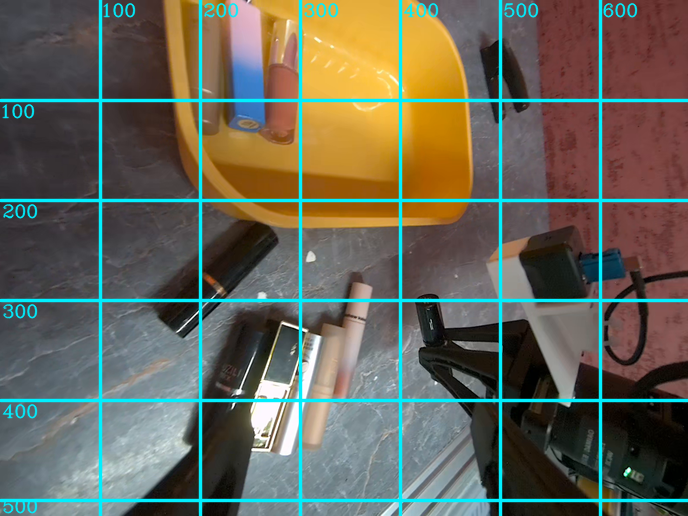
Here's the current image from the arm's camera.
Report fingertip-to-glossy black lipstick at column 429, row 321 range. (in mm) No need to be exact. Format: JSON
{"estimate_mm": 155}
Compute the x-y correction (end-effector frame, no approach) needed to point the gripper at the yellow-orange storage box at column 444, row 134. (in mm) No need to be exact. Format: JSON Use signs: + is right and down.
{"right_mm": 82, "down_mm": -59}
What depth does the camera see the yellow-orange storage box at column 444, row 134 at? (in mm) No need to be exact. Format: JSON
{"estimate_mm": 292}
